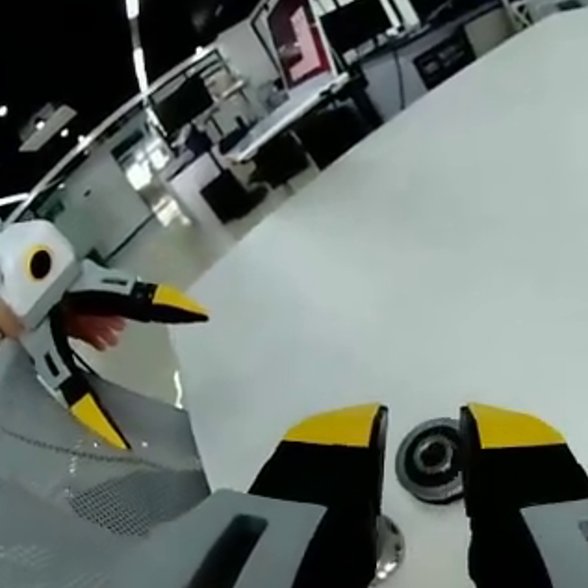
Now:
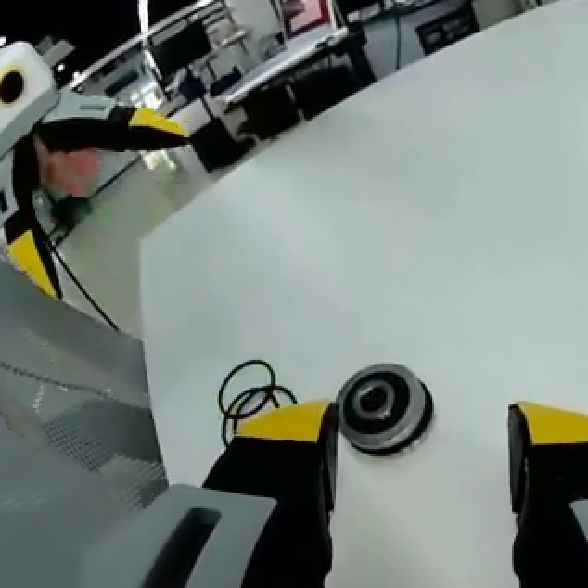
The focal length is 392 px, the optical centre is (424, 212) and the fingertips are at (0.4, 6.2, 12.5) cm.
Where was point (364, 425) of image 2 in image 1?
[426, 479]
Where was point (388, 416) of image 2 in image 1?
[448, 469]
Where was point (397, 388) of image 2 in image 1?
[455, 442]
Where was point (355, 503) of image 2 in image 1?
[423, 550]
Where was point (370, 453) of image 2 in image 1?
[432, 503]
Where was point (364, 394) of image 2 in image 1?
[424, 449]
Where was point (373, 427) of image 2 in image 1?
[435, 480]
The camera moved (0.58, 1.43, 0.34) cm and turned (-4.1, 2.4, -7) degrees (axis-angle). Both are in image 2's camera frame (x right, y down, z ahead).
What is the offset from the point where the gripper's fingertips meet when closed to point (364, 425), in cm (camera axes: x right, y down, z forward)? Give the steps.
Match in image 1: (426, 479)
Lens distortion: too large to triangulate
Estimated depth ≈ 14.6 cm
Right of the camera ≈ -2.5 cm
Down from the camera ≈ 8.9 cm
Offset = (right, down, depth) - fingertips = (-2.5, 8.9, 14.6) - (0.4, 6.2, 12.5) = (-2.9, 2.7, 2.1) cm
Would the fingertips close on that exact spot? no
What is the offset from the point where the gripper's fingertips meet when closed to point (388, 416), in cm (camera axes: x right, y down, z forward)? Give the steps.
Match in image 1: (448, 469)
Lens distortion: too large to triangulate
Estimated depth ≈ 14.6 cm
Right of the camera ≈ -1.5 cm
Down from the camera ≈ 8.4 cm
Offset = (right, down, depth) - fingertips = (-1.5, 8.4, 14.6) - (0.4, 6.2, 12.5) = (-1.9, 2.2, 2.1) cm
Would the fingertips close on that exact spot? no
